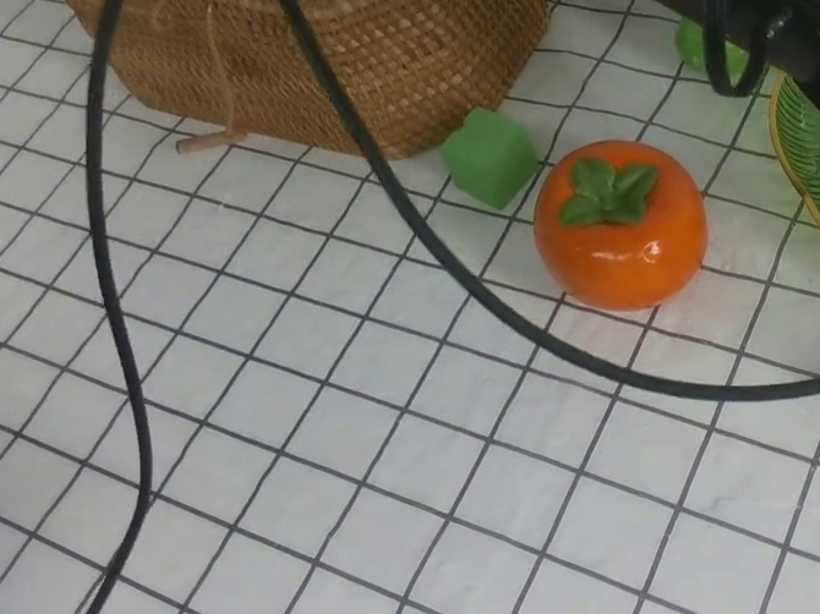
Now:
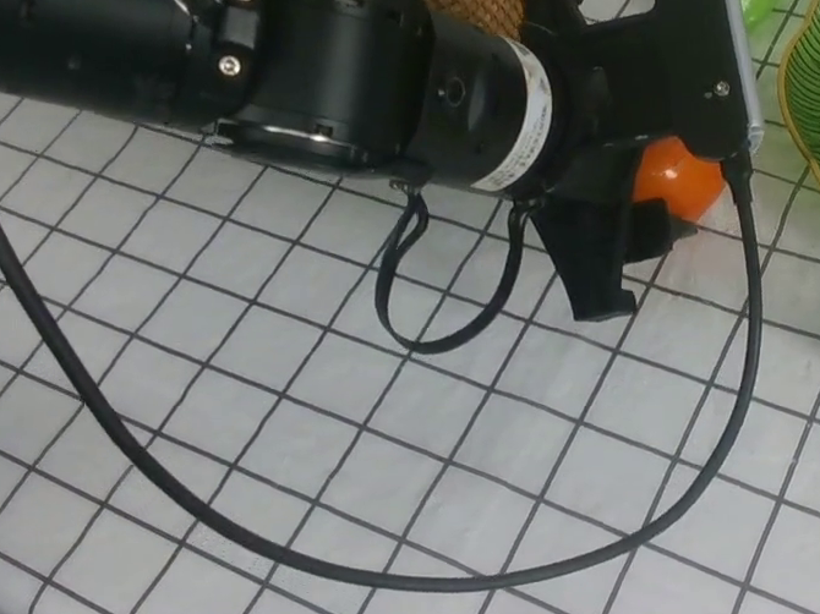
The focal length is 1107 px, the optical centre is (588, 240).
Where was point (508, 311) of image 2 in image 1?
[505, 358]
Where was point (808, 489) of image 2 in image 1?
[814, 536]
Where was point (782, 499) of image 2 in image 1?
[788, 547]
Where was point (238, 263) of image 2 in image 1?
[234, 317]
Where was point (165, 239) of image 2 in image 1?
[161, 294]
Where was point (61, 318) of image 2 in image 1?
[59, 379]
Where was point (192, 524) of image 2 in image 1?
[194, 587]
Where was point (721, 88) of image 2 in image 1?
moved
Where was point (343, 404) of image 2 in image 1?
[341, 459]
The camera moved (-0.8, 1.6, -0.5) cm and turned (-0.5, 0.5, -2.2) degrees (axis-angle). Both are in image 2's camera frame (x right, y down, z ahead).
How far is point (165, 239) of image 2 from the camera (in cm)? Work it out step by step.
Same point in image 1: (161, 294)
Lens distortion: small
Corrected for the turn = (161, 294) rotated by (0.5, -0.5, 2.2) degrees = (148, 268)
Disparity in y = 268 − 239 = 29 px
Pixels from centre = 268 − 240 = 28 px
Depth = (focal length × move down − pixels from centre × move ahead) / disparity = (1107 × 1.6 − 28 × (-0.5)) / 29 = (1771.2 − (-14)) / 29 = 1785.2 / 29 = 61.6 cm
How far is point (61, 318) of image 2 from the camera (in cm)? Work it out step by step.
Same point in image 1: (59, 379)
Lens distortion: small
Corrected for the turn = (59, 379) rotated by (0.5, -0.5, 2.2) degrees = (43, 349)
Disparity in y = 349 − 318 = 31 px
Pixels from centre = 349 − 240 = 109 px
Depth = (focal length × move down − pixels from centre × move ahead) / disparity = (1107 × 1.6 − 109 × (-0.5)) / 31 = (1771.2 − (-54.5)) / 31 = 1825.7 / 31 = 58.9 cm
